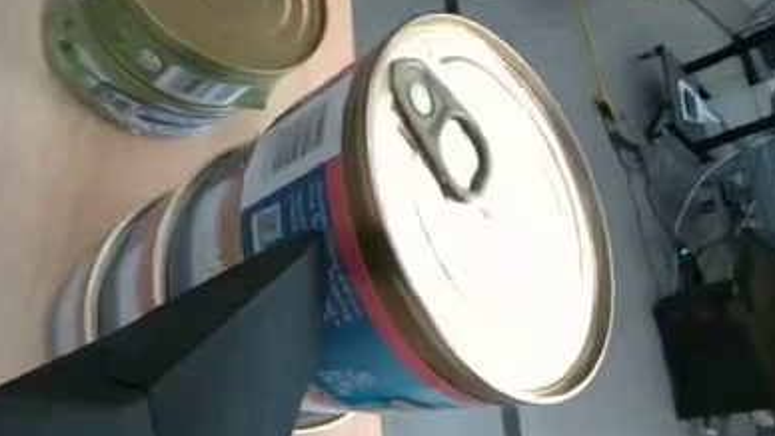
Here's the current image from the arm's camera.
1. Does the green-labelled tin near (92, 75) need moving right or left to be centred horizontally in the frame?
right
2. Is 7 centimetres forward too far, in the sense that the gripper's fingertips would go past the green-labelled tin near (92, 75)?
no
